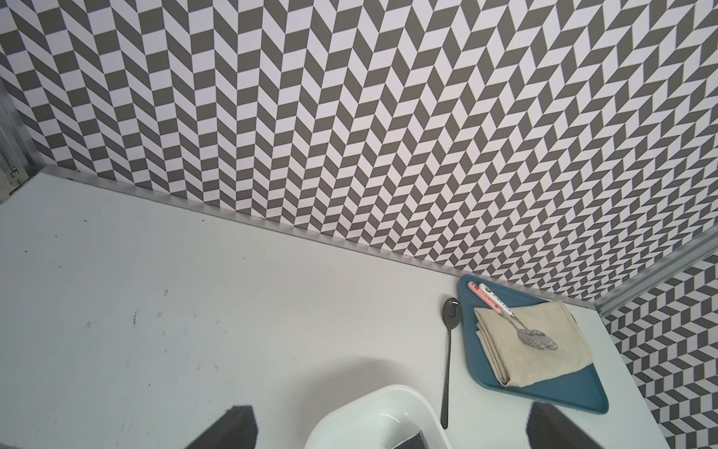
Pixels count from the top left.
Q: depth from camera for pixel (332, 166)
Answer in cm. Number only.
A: 46.5
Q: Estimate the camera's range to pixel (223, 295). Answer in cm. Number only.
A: 41.8
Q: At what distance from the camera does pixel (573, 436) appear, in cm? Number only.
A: 6.4
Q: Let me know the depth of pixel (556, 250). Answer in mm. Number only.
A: 595
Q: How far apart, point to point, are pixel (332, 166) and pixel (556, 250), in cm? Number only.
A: 50.0
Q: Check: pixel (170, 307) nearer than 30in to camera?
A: yep
